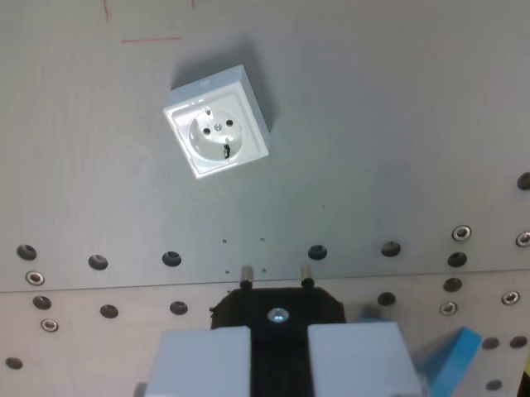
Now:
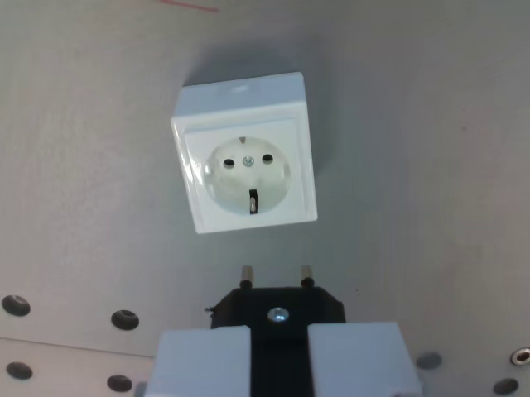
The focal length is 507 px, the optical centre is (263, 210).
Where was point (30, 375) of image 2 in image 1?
[117, 314]
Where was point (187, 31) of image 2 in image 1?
[165, 54]
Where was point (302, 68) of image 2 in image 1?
[243, 61]
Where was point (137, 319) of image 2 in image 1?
[179, 259]
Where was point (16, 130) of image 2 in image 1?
[75, 141]
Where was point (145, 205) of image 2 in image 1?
[165, 174]
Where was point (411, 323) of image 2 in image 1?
[370, 223]
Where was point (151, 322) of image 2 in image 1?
[190, 257]
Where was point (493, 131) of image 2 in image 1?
[380, 73]
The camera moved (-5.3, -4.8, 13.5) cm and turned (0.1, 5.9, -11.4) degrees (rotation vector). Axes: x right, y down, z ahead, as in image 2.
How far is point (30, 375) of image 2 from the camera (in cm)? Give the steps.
Same point in image 1: (117, 314)
Lens distortion: small
With the camera's turn undone = (117, 314) rotated by (-0.1, -5.9, 11.4) degrees = (40, 281)
Disparity in y = 281 - 375 = -94 px
Pixels from centre = 281 - 210 = 71 px
Depth = (focal length * move down - pixels from centre * move ahead) / disparity = (507 * (-4.8) - 71 * 13.5) / (-94) = (-2433.6 - 958.5) / (-94) = -3392.1 / (-94) = 36.1 cm
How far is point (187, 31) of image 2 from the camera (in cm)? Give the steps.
Same point in image 1: (165, 54)
Lens distortion: small
With the camera's turn undone = (165, 54) rotated by (-0.1, -5.9, 11.4) degrees = (144, 30)
Disparity in x = 144 - 187 = -43 px
Pixels from centre = 144 - 263 = -119 px
Depth = (focal length * move right - pixels from centre * move ahead) / disparity = (507 * (-5.3) - (-119) * 13.5) / (-43) = (-2687.1 - (-1606.5)) / (-43) = -1080.6 / (-43) = 25.1 cm
